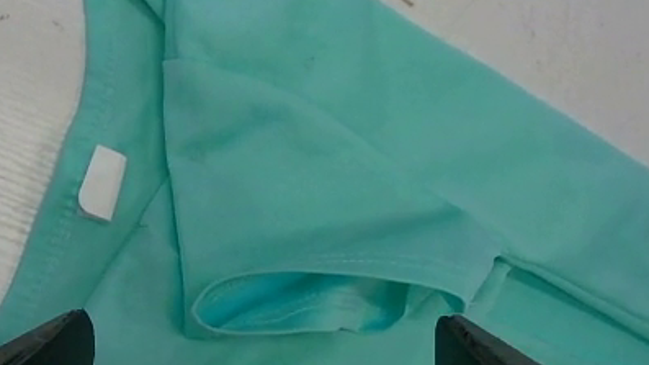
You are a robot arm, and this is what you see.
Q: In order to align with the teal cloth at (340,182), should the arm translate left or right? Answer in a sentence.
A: Measured against the claw, the teal cloth lies right.
